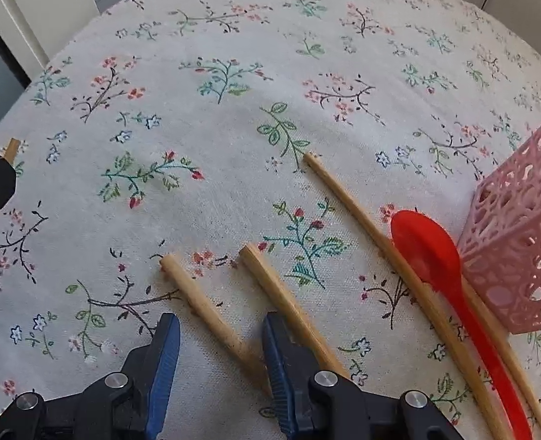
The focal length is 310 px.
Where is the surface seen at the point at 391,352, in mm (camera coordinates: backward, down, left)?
(-125, 60, -59)

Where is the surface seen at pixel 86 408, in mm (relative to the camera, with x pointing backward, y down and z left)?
(-55, 48, 45)

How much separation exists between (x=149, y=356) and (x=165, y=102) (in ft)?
0.463

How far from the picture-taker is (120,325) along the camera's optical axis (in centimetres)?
11.9

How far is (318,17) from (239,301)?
9.15 inches

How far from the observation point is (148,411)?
6.4cm

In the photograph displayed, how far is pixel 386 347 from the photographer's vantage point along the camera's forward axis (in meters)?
0.126

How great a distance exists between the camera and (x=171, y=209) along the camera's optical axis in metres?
0.141

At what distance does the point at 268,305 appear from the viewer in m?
0.129

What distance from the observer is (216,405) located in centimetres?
11.1

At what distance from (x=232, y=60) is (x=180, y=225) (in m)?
0.118

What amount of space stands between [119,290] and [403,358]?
138mm

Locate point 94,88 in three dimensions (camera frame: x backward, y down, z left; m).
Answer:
(-0.165, -0.091, 0.113)

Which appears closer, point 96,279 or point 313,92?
point 96,279

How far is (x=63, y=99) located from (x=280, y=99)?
144 millimetres

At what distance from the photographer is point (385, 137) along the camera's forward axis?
170 mm

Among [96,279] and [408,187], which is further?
[408,187]

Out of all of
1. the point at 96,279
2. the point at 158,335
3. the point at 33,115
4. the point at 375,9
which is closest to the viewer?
the point at 158,335

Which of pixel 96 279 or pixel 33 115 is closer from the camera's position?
pixel 96 279

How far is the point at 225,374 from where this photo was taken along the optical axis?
11.7cm

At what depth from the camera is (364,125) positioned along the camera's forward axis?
171 millimetres

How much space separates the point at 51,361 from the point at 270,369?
10.8 cm

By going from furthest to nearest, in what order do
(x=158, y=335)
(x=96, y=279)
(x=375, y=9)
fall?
(x=375, y=9), (x=96, y=279), (x=158, y=335)
